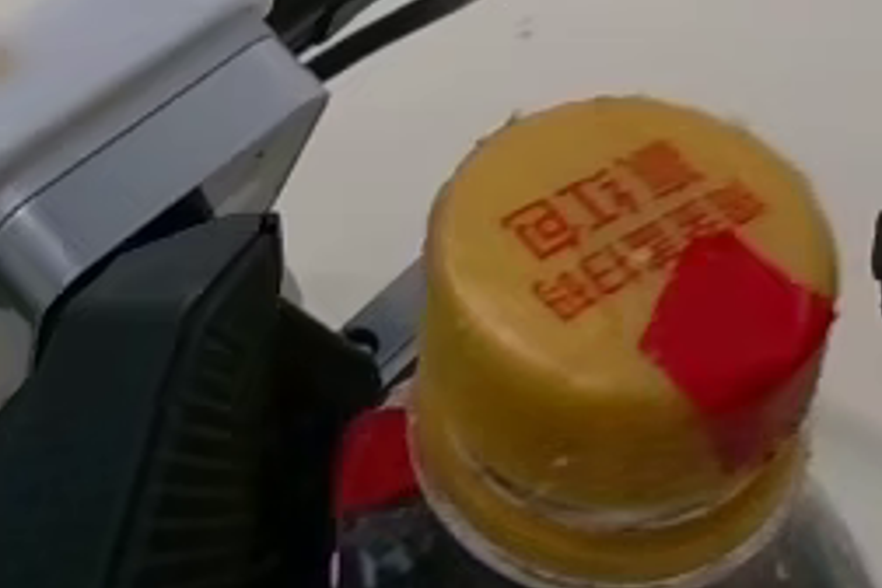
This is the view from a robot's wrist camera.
camera depth of the yellow cap ... 8.6 cm
the yellow cap_width ... 2.5 cm
